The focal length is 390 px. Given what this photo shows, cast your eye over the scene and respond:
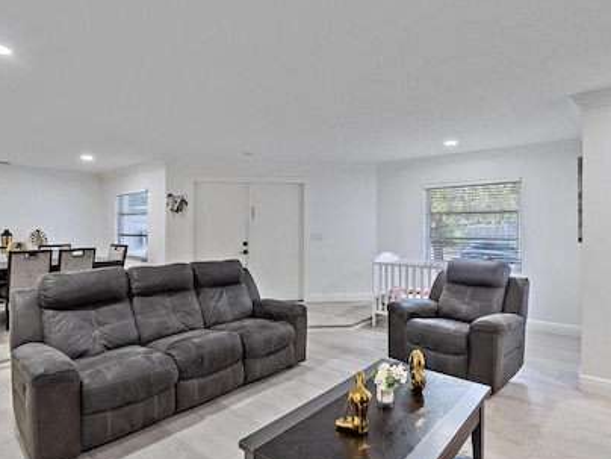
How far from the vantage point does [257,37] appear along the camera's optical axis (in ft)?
7.25

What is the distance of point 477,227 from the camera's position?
5.55 metres

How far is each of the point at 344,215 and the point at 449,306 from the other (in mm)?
3090

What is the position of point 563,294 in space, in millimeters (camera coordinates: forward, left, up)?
(4821, -3204, -804)

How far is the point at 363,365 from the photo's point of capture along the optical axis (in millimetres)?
3796

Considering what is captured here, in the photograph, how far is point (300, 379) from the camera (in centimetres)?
345

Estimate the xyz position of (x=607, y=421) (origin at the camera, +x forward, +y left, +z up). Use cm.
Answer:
(269, -208, -132)

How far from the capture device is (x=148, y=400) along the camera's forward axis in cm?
261

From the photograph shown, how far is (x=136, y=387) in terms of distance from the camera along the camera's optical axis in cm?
250

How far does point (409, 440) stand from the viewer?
1.71 meters

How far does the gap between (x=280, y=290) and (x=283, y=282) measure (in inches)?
5.4

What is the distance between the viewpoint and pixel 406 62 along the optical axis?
2.53m

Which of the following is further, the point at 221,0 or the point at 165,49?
the point at 165,49

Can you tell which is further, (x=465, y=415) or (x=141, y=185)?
(x=141, y=185)

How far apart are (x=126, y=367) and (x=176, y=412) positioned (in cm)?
54

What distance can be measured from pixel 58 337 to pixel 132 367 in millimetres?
643

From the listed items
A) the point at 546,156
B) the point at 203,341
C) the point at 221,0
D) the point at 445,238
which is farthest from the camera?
the point at 445,238

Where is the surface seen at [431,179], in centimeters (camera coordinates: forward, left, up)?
(595, -194, 77)

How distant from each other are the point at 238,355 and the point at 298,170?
391 cm

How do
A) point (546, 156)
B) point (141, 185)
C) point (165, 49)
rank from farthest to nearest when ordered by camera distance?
point (141, 185), point (546, 156), point (165, 49)

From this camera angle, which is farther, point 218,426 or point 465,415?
point 218,426

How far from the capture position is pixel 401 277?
5236 mm

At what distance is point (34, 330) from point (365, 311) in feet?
14.0
